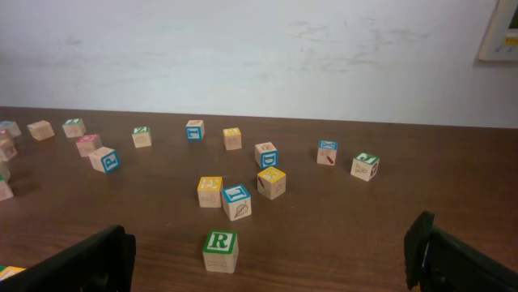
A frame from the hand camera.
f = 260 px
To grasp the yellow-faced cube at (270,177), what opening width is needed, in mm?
39 mm
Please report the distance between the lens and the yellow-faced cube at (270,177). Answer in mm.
369 mm
